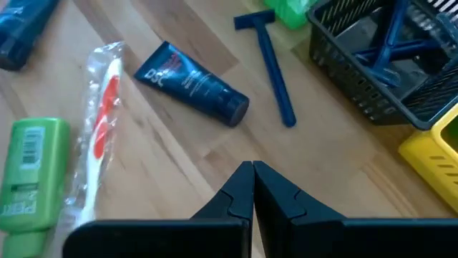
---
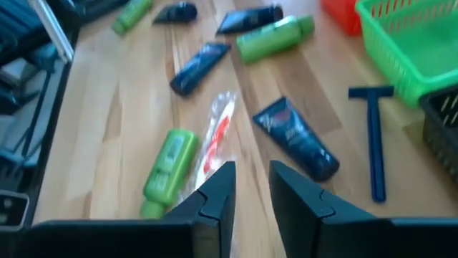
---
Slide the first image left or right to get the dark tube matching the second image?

right

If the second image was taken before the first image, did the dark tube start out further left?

no

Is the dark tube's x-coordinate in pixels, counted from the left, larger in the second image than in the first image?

yes

